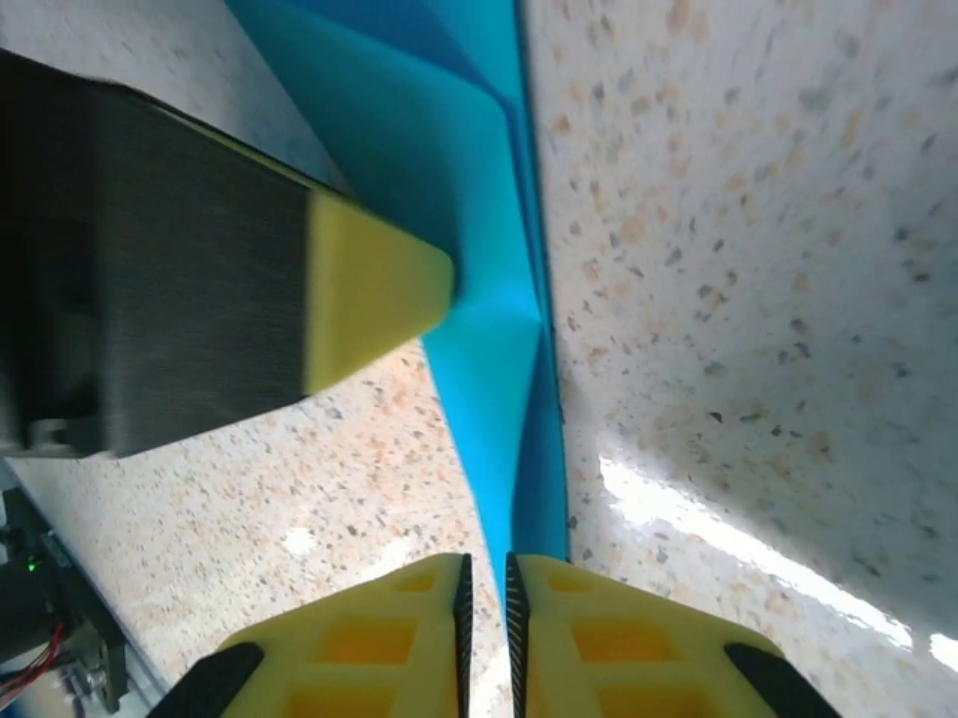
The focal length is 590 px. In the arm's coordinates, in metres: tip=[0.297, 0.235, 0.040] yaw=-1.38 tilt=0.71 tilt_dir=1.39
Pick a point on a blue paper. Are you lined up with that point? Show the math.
Blue paper: pixel (407, 89)
Going straight down, the gripper lands at: (597, 502)
Error right in the picture ≈ -0.047 m
Error up in the picture ≈ 0.085 m
Picture right, in the arm's axes = (cos(yaw), sin(yaw)) = (cos(-1.38), sin(-1.38)) = (0.190, -0.982)
Picture up, in the arm's axes = (-sin(yaw), cos(yaw)) = (0.982, 0.190)
Move = error right × picture right + error up × picture up = -0.047 × (0.190, -0.982) + 0.085 × (0.982, 0.190) = (0.075, 0.062) m
Target = tip + move = (0.297, 0.235) + (0.075, 0.062) = (0.372, 0.297) m
Distance to move = √(0.075² + 0.062²) = 0.097 m
Lined up (within 0.02 m)? 0.097 ≥ 0.02, so no
